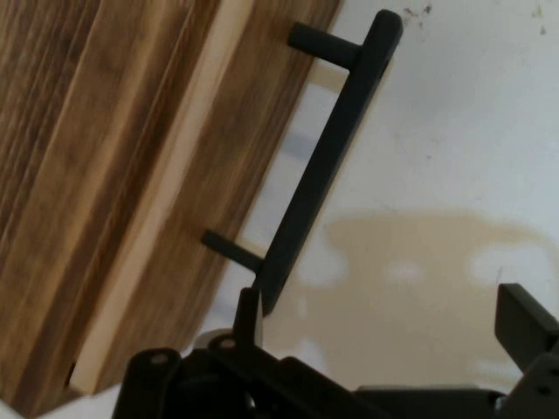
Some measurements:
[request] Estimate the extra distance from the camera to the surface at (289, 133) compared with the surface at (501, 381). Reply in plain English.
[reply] Depth-wise, the surface at (289, 133) exceeds the surface at (501, 381) by 0.049m.
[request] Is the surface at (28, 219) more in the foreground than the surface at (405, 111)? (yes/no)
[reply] yes
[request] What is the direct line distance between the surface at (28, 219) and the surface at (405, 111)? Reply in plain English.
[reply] The 3D distance between the surface at (28, 219) and the surface at (405, 111) comes to 0.227m.
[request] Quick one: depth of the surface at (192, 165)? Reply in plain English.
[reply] Along the camera's viewing axis, the surface at (192, 165) is 0.257m out.
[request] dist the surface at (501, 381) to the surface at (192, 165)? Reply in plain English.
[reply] Measured point to point, the surface at (501, 381) and the surface at (192, 165) are 0.220m apart.
